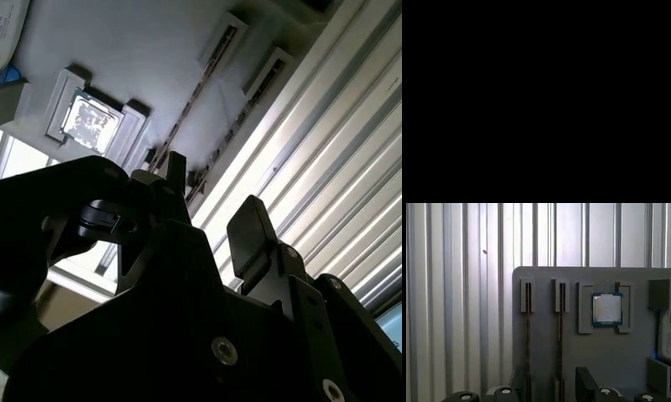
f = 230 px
The camera sees the square silver processor located at (606,310) at a depth of 0.261 metres.
The straight-line distance between the grey fixture plate located at (627,364) and point (625,330) is 0.043 metres.
The range from the camera to the grey fixture plate located at (627,364) is 0.278 metres.
The z-distance from the camera to point (578,384) is 0.139 metres.
